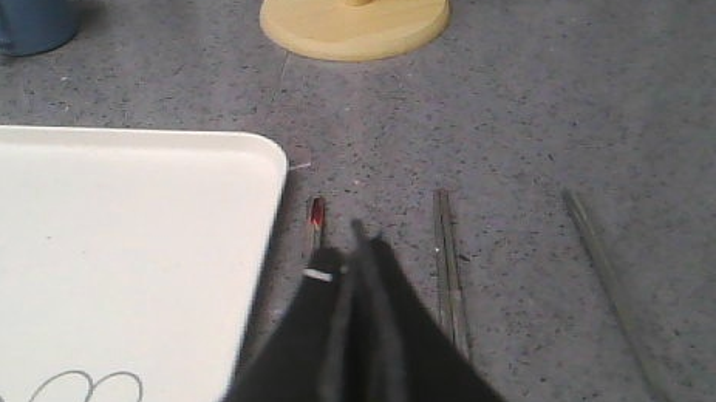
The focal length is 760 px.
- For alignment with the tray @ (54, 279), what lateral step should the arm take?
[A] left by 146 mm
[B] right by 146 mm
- A
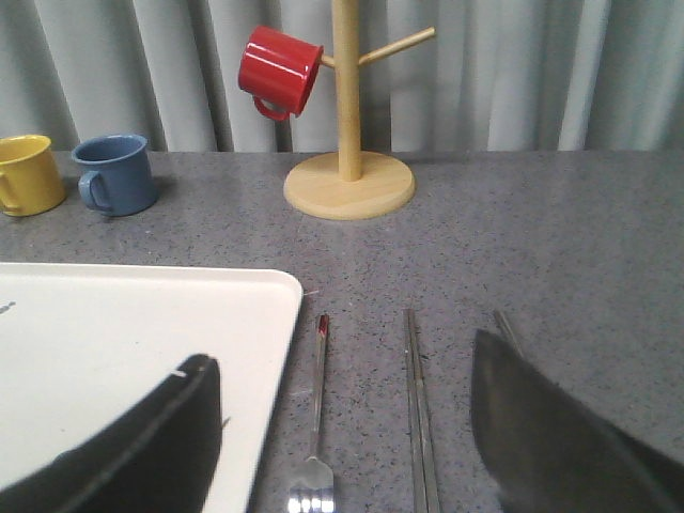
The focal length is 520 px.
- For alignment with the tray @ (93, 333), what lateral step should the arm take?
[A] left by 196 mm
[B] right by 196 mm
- A
